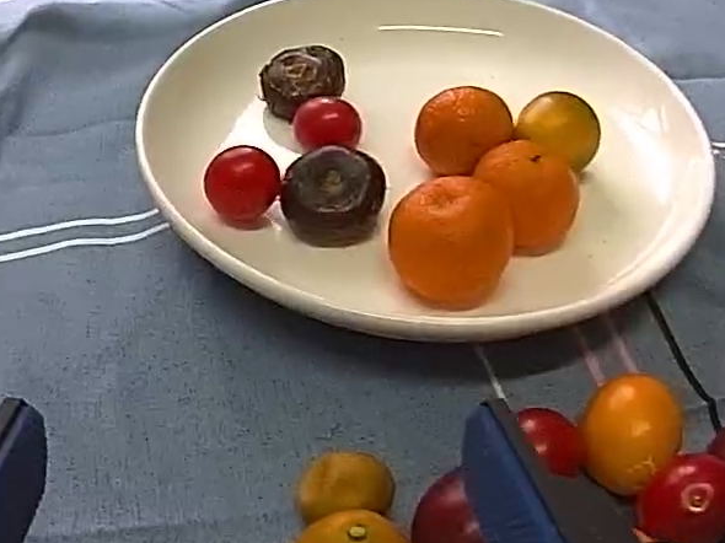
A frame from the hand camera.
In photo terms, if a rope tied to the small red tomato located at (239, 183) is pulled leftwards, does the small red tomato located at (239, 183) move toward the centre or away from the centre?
away from the centre

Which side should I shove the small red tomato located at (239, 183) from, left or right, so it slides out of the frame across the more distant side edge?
left

